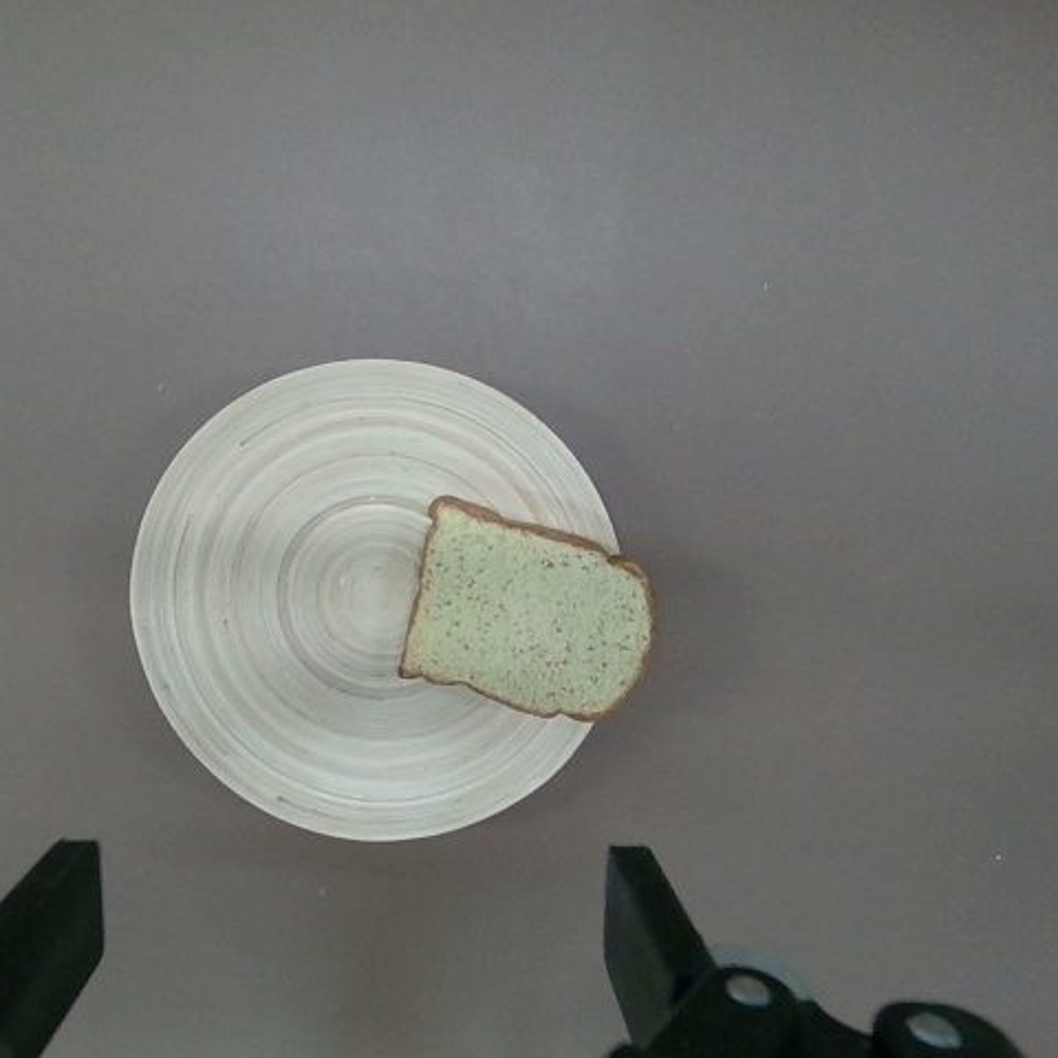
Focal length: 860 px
<question>If you covered the half of the photo that doesn't show the part of the plate @ (276,563), which half would stay visible, left or right?</question>
<answer>left</answer>
<question>Where should a highlight box go to cover the plate @ (276,563), left or right?</question>
<answer>left</answer>
